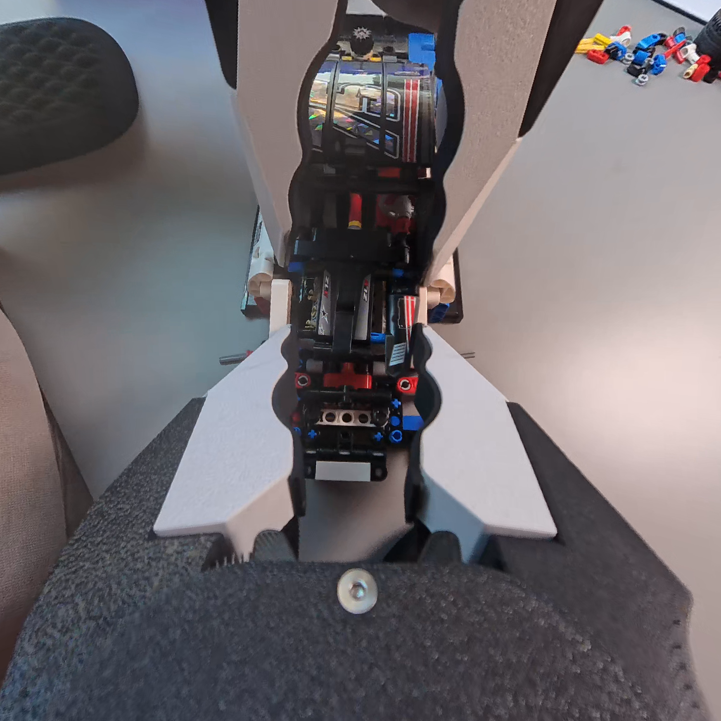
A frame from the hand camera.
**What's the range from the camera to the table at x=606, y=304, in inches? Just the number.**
8.0

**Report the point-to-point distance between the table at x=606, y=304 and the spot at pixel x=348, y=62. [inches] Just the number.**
7.7

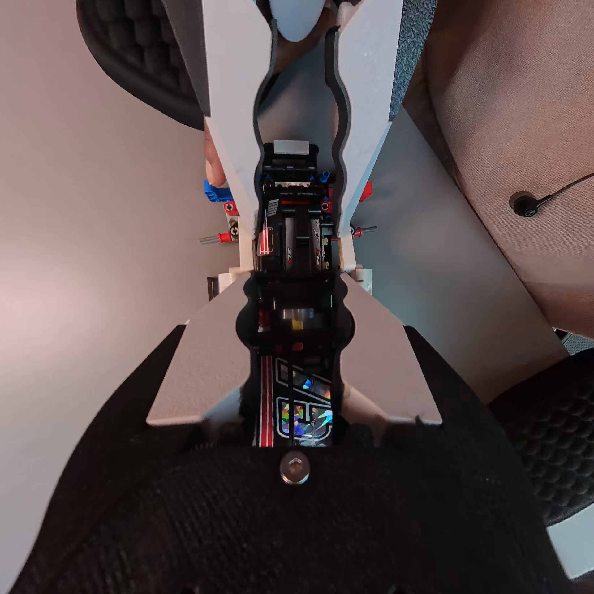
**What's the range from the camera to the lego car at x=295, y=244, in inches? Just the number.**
5.9

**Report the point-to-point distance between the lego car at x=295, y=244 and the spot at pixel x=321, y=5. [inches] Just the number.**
4.2

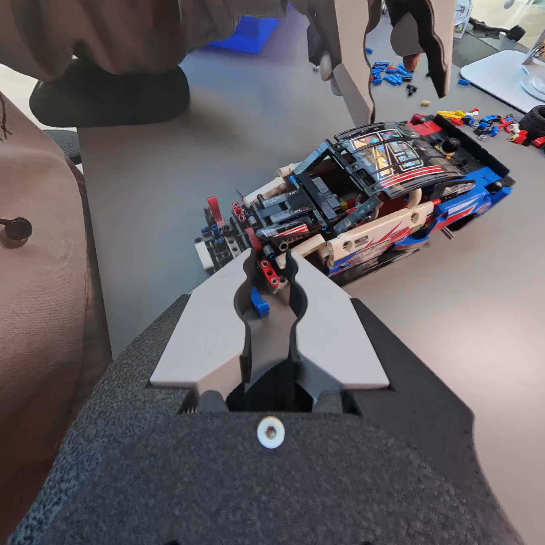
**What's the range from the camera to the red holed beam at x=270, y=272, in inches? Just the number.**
6.6

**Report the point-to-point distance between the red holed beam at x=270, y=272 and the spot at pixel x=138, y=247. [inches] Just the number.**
5.1

